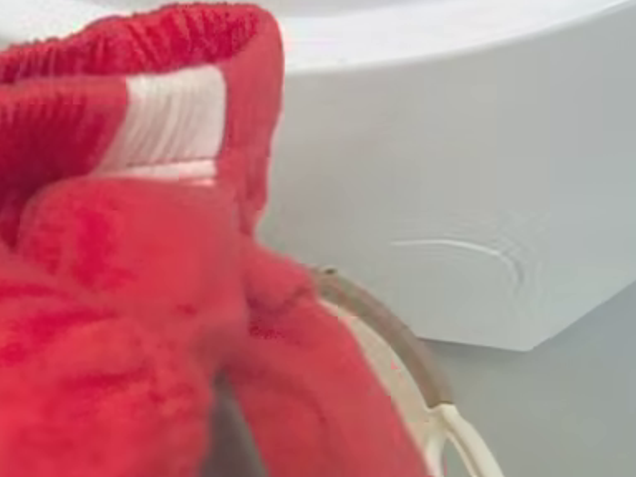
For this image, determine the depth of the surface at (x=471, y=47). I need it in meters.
The camera is 0.333 meters from the surface at (x=471, y=47).
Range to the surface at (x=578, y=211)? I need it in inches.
Maybe 17.2 inches.
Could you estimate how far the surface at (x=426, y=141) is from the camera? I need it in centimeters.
About 37.9 centimeters from the camera.
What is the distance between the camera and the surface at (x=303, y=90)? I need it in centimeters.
That's 34.2 centimeters.
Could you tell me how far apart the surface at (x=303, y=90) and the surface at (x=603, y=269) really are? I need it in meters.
I get 0.227 meters.
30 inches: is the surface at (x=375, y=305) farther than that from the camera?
no
